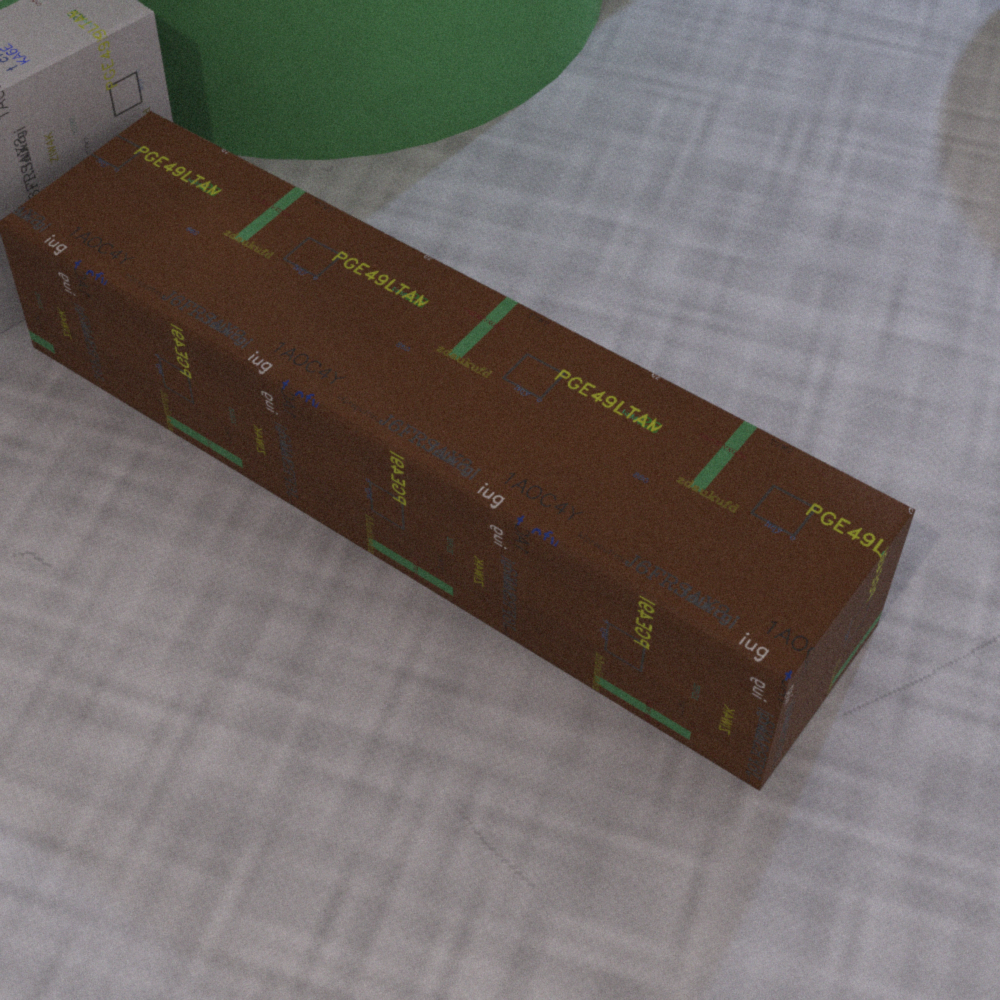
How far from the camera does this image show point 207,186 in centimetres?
37.1

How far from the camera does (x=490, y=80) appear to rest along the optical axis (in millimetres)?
438

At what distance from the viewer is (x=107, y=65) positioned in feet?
1.23

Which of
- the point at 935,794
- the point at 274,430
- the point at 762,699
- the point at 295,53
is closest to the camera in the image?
the point at 762,699

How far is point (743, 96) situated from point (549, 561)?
19.3 centimetres

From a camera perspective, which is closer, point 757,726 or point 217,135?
point 757,726

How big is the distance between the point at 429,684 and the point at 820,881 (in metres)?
0.09

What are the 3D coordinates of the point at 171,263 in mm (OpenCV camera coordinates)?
(-69, -50, 356)

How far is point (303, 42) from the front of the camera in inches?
16.08

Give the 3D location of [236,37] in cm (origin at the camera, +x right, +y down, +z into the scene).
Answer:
(-6.3, -11.1, 40.8)

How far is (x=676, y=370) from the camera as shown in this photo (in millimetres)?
393

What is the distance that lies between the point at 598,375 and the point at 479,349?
2.5 cm

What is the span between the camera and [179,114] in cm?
43.3

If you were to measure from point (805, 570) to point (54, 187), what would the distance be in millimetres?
184

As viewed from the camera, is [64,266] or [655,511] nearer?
[655,511]

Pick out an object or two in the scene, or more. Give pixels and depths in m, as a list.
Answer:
- box (464,439): 0.326 m

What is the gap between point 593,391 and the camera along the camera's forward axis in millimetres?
334

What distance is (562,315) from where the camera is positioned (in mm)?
404
